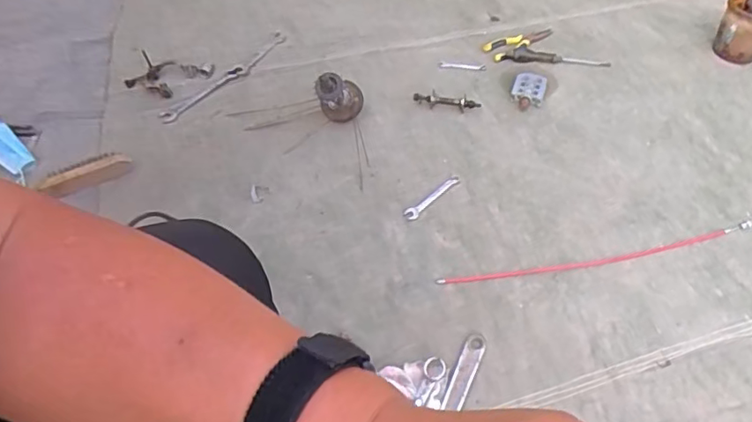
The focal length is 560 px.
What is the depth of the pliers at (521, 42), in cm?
131.6
